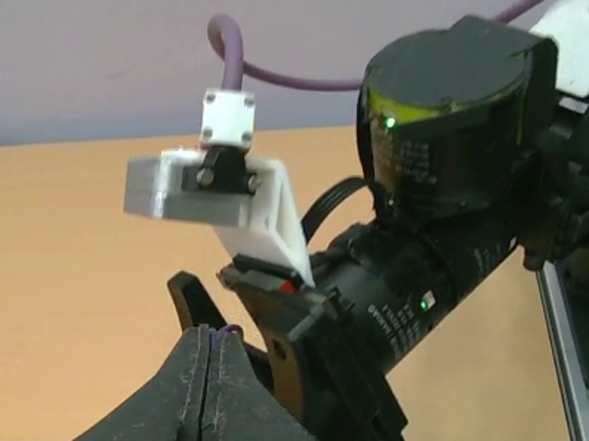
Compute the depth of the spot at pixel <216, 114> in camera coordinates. Estimated at 203 millimetres.
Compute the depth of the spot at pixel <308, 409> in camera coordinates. Estimated at 201 millimetres.
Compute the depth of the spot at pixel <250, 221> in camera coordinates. Estimated at 213 millimetres.
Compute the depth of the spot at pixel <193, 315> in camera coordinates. Estimated at 256 millimetres.
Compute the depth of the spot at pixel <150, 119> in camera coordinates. Estimated at 804 millimetres.
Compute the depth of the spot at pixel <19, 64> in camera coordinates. Estimated at 767 millimetres.
